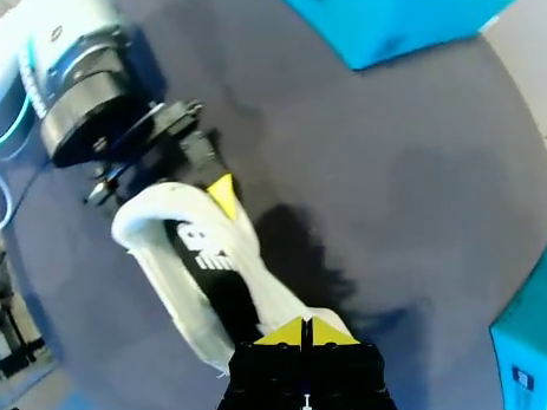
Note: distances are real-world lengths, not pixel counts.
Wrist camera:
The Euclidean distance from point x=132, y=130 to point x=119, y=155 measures 0.02 m.
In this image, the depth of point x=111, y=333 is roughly 0.24 m.
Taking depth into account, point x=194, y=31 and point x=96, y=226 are 0.27 m apart.
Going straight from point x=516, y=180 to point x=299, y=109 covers 0.35 m.
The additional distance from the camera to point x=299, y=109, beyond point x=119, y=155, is 0.09 m.
